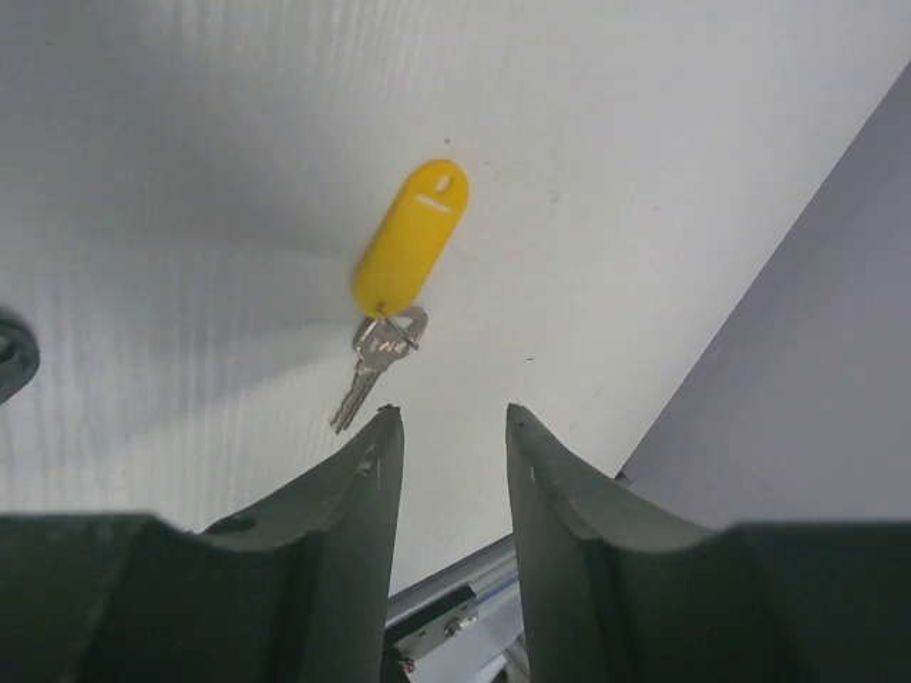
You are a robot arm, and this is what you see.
[request] If a robot cleared objects in order of distance from the camera, farthest first, would the yellow-capped key at <406, 256> be cleared before the metal rail at <456, 598>?
[reply] no
[request] If you scatter-plot the objects' pixel coordinates on matplotlib's default y-up axes without inverting them, which of the metal rail at <456, 598> or the yellow-capped key at <406, 256> is plotted higher?
[reply] the metal rail
